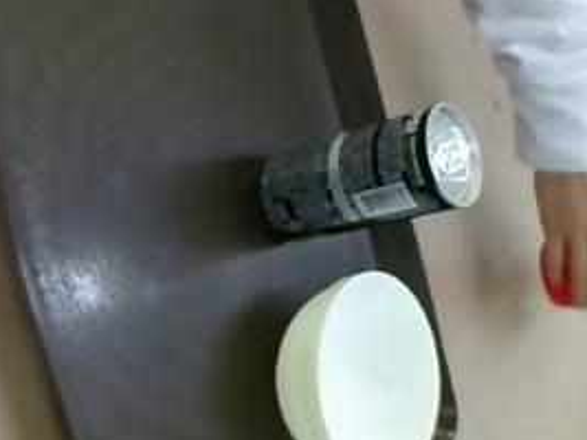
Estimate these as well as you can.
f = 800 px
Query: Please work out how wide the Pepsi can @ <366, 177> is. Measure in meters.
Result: 0.046 meters.
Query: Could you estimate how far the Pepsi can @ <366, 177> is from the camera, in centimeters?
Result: 38.0 centimeters.
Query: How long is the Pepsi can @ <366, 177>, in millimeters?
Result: 118 millimeters.
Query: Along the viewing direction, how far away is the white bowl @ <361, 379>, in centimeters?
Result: 40.1 centimeters.
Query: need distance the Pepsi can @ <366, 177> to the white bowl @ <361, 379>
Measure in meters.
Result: 0.104 meters.
